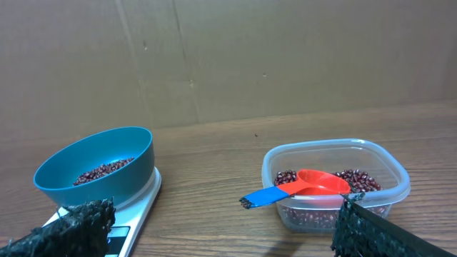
Question: Determine which is closer to the fingertips between the white scale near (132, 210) and the blue bowl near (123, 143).
Answer: The white scale

